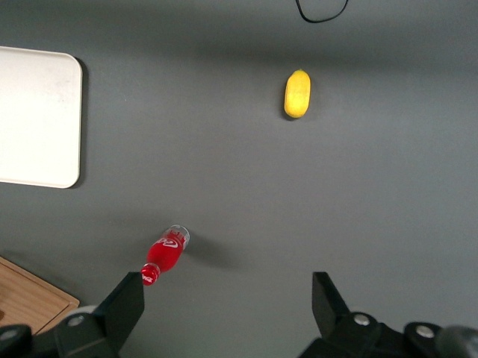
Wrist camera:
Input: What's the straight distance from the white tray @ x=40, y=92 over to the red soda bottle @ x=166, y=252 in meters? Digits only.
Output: 0.420
